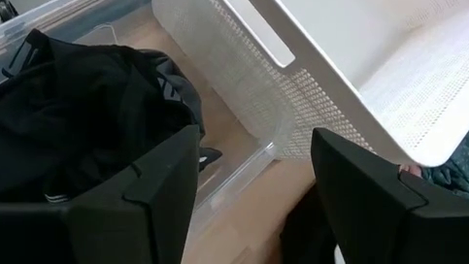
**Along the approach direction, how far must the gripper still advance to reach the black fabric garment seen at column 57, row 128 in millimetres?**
77

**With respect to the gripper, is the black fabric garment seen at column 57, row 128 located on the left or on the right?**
left

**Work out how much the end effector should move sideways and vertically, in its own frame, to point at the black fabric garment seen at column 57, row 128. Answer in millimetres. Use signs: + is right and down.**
-117, 32

